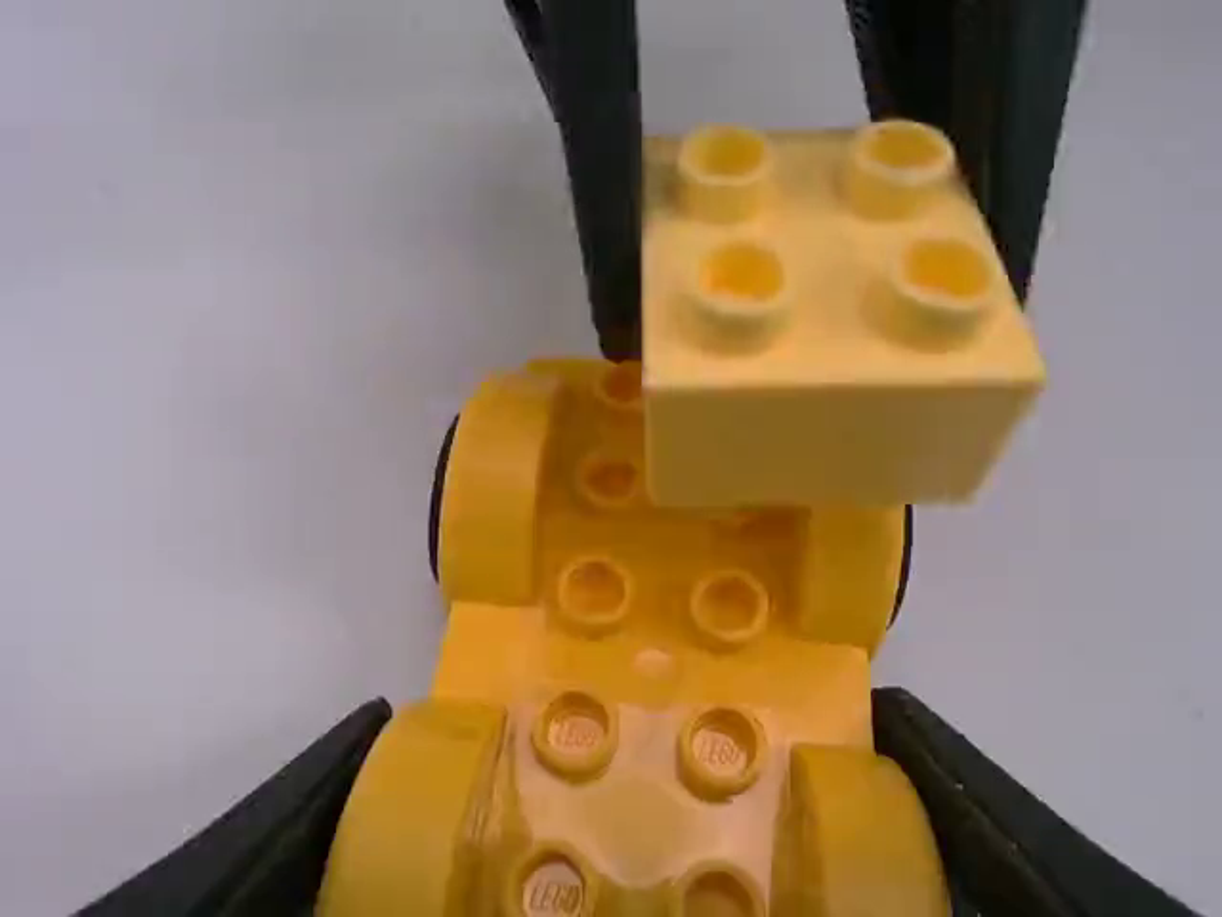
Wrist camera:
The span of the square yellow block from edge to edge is 3 centimeters.
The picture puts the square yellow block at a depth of 6 centimeters.
